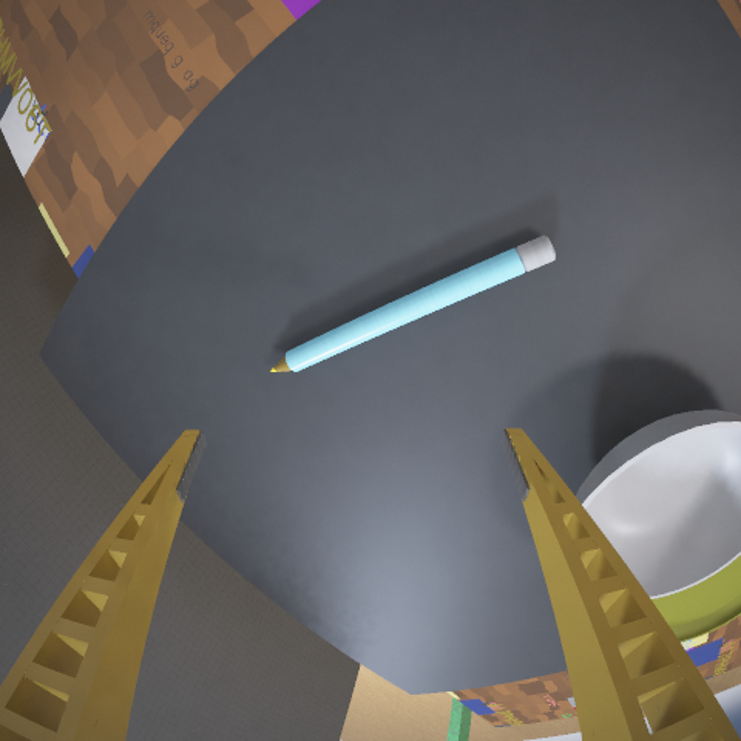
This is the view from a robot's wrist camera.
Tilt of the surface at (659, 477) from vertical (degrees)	90
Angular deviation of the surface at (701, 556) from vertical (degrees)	23
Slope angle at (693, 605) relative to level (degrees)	0
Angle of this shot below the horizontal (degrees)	60
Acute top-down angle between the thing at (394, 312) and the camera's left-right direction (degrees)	29
